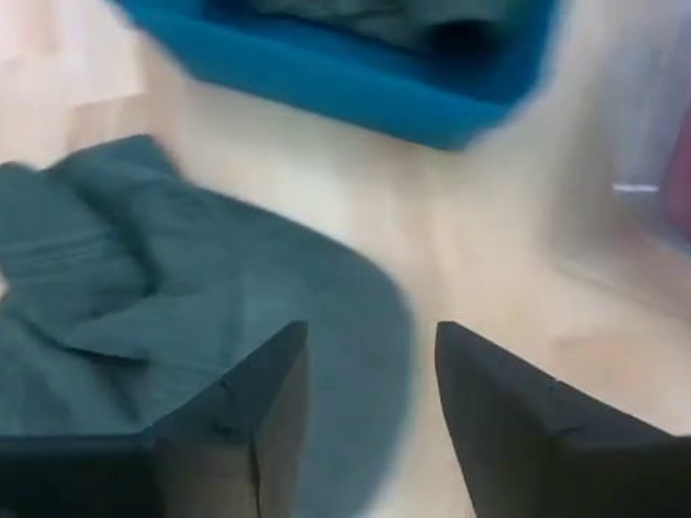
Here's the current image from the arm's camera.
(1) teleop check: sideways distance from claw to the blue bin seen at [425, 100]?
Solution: Right 26 mm
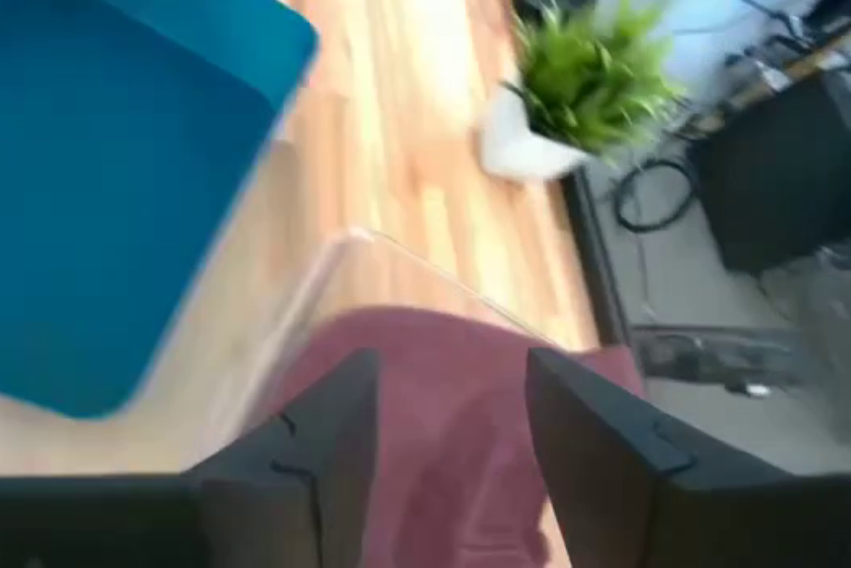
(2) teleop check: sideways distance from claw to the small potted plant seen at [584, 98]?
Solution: Right 110 mm
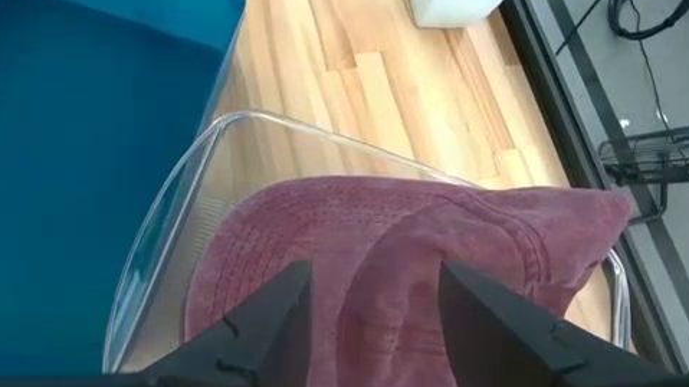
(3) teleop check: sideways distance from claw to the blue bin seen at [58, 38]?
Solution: Left 211 mm
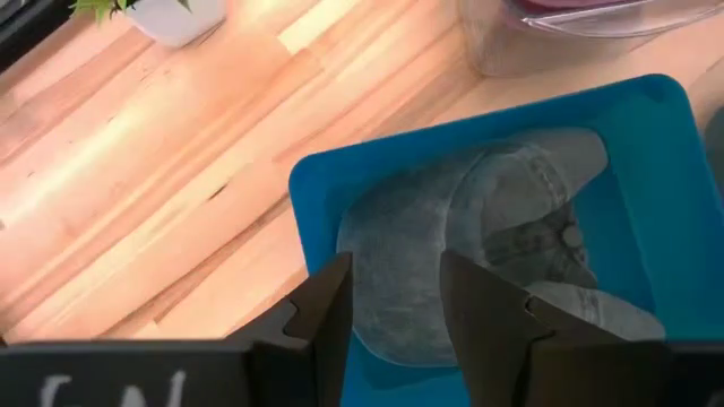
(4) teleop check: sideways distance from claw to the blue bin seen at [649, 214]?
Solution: Right 206 mm
